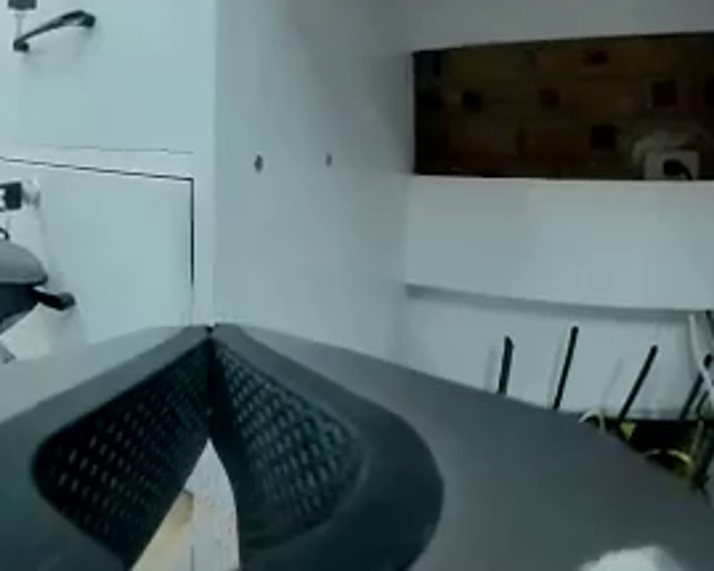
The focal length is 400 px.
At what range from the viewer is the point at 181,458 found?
106 millimetres

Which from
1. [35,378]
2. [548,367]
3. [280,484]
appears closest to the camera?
[35,378]

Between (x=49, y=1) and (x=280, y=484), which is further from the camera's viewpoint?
(x=49, y=1)

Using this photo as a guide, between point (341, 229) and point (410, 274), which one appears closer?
point (341, 229)

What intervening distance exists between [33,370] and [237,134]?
0.143 meters

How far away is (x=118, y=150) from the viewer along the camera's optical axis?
0.187m

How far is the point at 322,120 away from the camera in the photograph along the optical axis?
266 mm

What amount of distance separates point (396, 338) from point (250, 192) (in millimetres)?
436

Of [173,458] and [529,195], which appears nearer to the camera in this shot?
[173,458]

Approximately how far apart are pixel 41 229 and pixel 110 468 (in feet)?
0.823

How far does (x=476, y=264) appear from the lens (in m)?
0.546

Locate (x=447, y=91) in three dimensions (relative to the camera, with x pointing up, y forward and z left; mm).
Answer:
(289, 601, -157)

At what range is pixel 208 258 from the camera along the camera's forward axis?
0.182 meters

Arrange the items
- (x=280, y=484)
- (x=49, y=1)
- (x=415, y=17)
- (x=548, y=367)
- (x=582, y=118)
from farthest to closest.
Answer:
(x=548, y=367) → (x=582, y=118) → (x=415, y=17) → (x=49, y=1) → (x=280, y=484)

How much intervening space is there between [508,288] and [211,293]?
1.443ft

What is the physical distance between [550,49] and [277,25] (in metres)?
0.523

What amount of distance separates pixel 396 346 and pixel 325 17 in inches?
18.36

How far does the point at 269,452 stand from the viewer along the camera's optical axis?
3.90 inches

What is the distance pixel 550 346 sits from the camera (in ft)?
2.024

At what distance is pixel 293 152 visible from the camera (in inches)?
9.19

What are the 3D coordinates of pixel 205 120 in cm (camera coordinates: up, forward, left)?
(7.2, 16.2, 6.6)

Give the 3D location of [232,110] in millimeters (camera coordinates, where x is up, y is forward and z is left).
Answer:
(81, 170, 56)

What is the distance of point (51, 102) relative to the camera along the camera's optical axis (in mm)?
201
